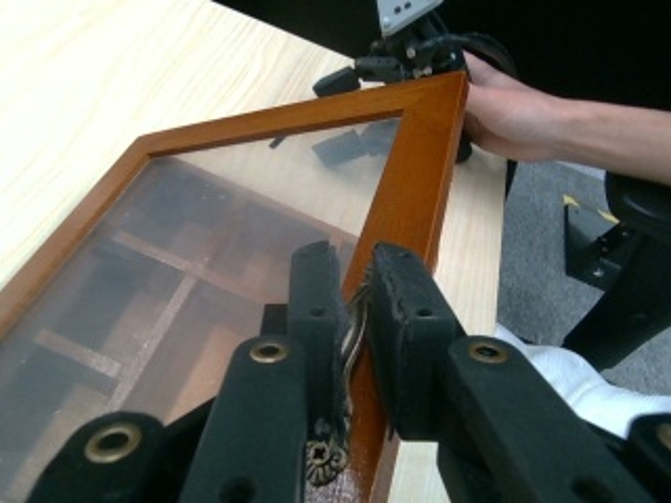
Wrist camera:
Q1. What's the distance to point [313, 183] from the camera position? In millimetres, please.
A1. 217 mm.

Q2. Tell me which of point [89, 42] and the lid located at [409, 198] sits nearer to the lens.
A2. The lid located at [409, 198].

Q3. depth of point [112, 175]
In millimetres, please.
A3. 276 mm.

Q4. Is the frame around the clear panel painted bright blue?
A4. No, the frame is a reddish-brown wood colour.

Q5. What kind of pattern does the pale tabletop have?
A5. Light wood grain

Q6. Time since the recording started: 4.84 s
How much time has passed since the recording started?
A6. 4.84 s

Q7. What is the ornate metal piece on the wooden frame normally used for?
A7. Pulling it open, as a handle

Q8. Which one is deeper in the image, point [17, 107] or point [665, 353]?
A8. Point [665, 353].

